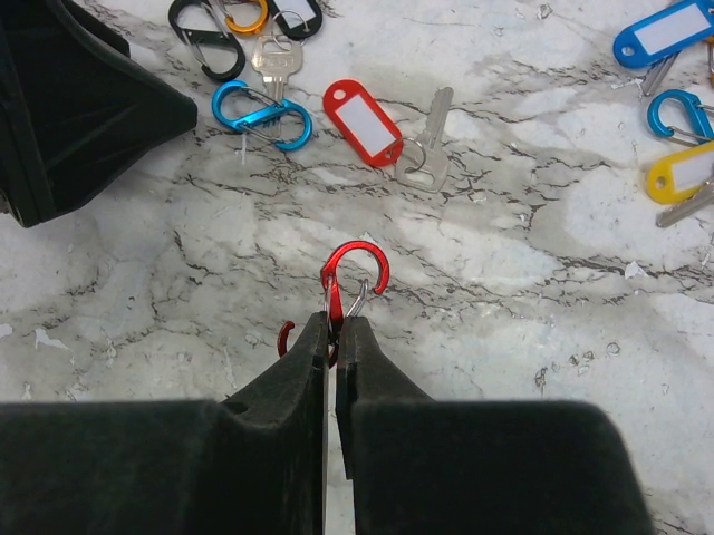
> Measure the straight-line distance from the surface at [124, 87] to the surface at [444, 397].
~18.0 cm
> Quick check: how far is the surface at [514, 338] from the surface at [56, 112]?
~19.9 cm
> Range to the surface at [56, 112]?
~14.5 cm
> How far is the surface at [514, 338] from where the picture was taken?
~20.0 cm
